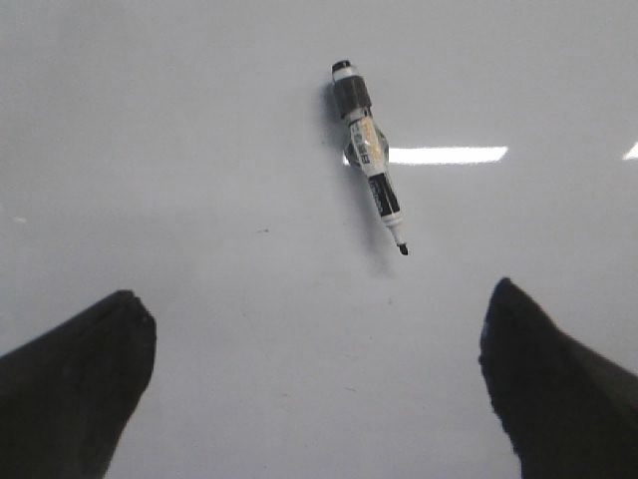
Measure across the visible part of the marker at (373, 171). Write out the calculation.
Actual span ≈ 13.4 cm
Edges: (337, 62), (400, 252)
Apparent span = √((400 − 337)² + (252 − 62)²) = 200 px
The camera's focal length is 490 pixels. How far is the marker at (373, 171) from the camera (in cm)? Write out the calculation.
Depth = focal length × actual span / apparent span = 490 × 13.4 / 200 = 32.8 cm
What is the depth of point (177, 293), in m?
0.355
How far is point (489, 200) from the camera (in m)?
0.356
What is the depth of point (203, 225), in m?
0.353
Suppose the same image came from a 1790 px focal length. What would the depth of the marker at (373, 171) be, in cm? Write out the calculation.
Depth = focal length × actual span / apparent span = 1790 × 13.4 / 200 = 119.9 cm
